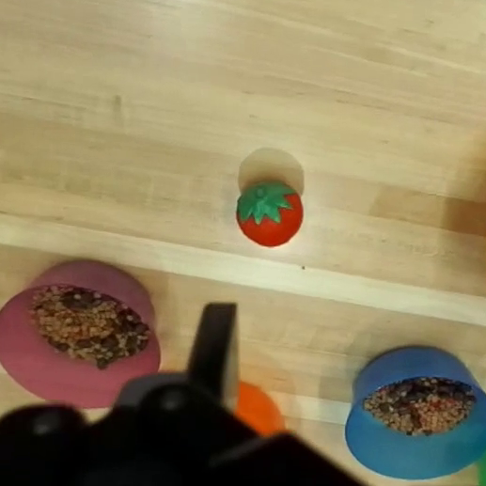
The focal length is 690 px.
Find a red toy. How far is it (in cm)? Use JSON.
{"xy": [269, 201], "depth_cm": 44.0}
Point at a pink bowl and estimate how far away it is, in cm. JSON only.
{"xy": [64, 380], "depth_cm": 54.2}
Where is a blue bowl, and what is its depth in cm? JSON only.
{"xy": [411, 457], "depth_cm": 59.8}
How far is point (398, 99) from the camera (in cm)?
43.8
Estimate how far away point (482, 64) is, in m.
0.424
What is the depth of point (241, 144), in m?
0.454
